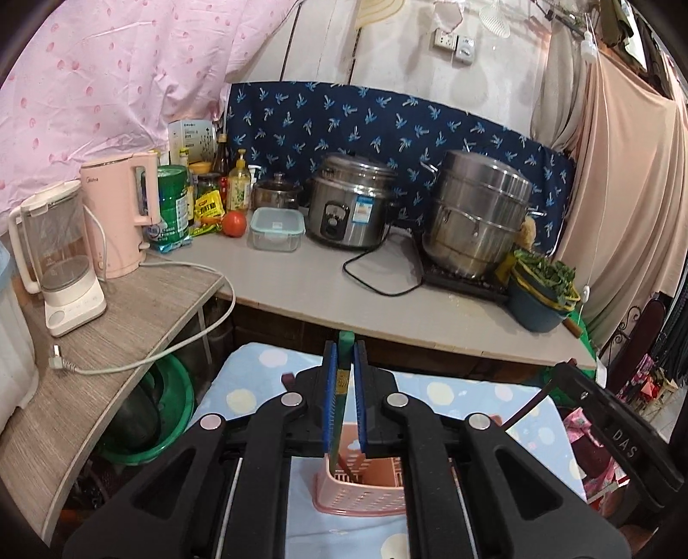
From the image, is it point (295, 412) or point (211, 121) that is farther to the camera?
point (211, 121)

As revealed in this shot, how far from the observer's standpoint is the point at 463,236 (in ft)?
2.02

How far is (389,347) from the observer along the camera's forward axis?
55.7 centimetres

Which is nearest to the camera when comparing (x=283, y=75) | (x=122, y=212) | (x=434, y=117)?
(x=122, y=212)

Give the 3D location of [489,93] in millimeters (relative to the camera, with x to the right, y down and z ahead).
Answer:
(608, -776, 778)

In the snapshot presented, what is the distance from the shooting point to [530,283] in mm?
573

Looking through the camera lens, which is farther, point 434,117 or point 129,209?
point 434,117

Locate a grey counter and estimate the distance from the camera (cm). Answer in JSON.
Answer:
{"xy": [310, 278], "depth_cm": 61.1}

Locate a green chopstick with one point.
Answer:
[344,386]

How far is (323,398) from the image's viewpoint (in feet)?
0.25

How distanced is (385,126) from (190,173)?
0.69 metres

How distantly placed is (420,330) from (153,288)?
0.54m

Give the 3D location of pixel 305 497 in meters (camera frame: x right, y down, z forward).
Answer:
(-0.048, 0.269, 0.240)

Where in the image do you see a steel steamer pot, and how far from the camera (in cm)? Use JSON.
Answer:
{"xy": [481, 215], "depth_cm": 57.8}

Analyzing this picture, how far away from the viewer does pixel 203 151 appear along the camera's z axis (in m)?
0.82

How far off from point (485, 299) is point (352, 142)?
70.0 cm

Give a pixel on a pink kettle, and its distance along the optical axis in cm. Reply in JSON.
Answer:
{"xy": [121, 215], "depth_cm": 37.3}

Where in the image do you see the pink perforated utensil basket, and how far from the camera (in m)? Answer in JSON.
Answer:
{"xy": [356, 494], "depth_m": 0.175}

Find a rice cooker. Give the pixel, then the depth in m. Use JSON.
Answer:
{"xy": [351, 202], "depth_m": 0.690}

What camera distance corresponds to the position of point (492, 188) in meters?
0.54

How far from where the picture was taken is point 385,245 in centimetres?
88.1

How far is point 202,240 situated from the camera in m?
0.67

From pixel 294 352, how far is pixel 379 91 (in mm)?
879
